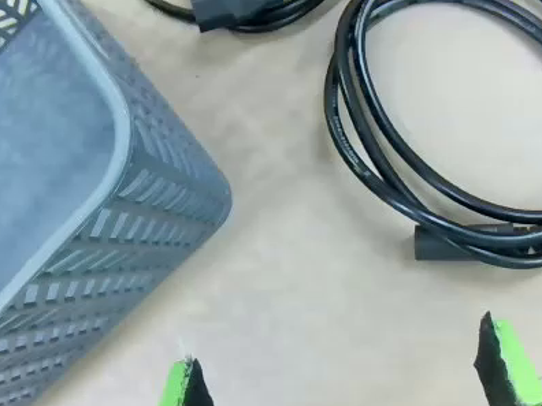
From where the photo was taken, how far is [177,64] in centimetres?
27.2

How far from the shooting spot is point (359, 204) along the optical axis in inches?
9.41

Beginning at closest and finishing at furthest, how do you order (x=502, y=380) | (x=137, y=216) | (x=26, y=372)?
1. (x=502, y=380)
2. (x=137, y=216)
3. (x=26, y=372)

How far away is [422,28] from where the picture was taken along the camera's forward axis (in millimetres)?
241

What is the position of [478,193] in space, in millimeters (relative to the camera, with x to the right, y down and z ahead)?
(100, -6, 226)

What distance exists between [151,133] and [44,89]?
0.581ft

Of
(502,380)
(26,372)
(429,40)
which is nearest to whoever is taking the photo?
(502,380)

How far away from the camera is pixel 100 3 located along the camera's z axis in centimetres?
29.2

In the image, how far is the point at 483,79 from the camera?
231 millimetres

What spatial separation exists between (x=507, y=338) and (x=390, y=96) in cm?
15.1

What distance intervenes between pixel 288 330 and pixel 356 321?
3.4cm

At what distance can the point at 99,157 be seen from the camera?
272 millimetres

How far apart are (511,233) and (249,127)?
13.9 centimetres

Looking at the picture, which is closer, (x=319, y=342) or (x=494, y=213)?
(x=494, y=213)

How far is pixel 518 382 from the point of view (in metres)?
0.10

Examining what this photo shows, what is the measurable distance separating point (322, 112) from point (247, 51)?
0.181ft

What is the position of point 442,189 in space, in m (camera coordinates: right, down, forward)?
(0.078, -0.007, 0.217)

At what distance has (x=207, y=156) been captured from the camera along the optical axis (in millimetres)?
250

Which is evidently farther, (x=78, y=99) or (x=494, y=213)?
(x=78, y=99)

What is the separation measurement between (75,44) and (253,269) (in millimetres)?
146

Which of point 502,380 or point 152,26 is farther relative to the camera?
point 152,26

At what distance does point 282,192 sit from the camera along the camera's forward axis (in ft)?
0.82

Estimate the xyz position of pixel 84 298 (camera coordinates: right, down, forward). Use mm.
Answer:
(-73, 37, 183)
